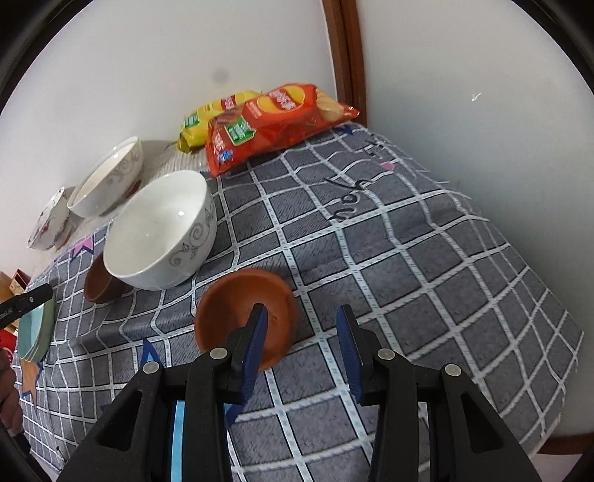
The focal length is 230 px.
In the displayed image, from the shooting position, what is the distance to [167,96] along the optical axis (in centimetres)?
32.3

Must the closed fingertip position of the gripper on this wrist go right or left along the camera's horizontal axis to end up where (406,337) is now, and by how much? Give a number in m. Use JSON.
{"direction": "right", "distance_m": 0.068}

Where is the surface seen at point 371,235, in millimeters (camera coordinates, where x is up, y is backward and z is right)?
(14, -178, 56)

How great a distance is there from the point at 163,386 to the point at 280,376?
9.0 cm

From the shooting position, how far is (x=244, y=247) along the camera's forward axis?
198 mm

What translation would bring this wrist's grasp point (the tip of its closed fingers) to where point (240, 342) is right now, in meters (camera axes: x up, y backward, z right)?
(0.001, 0.046, -0.025)

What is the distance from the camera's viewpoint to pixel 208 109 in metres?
0.320

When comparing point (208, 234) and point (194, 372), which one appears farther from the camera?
point (208, 234)

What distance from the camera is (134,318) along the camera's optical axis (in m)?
0.163

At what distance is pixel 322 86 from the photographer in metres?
0.425

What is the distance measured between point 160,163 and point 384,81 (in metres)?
0.457

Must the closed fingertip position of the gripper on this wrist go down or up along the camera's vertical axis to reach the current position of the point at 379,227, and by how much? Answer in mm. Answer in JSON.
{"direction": "up", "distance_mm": 57}

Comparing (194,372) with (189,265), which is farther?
(189,265)

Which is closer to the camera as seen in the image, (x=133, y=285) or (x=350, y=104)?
(x=133, y=285)

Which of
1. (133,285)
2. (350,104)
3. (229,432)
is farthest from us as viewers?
(350,104)

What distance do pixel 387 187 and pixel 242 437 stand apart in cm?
23.0

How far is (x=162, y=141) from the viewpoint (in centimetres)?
39.1

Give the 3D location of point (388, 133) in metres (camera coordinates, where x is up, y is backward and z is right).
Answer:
(0.254, -0.415, 0.185)

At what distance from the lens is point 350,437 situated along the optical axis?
104mm

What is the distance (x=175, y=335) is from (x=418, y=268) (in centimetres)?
20.1

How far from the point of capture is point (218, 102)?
1.070 feet

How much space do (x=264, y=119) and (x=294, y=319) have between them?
0.763 ft

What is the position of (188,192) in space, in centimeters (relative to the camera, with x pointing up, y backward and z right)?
(5.9, -19.8, -11.0)

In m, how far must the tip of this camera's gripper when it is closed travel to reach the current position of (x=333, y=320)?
0.031

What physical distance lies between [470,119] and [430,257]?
23.3 centimetres

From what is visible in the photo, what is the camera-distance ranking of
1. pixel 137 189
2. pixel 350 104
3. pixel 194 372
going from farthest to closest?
pixel 350 104, pixel 137 189, pixel 194 372

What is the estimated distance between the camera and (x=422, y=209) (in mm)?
181
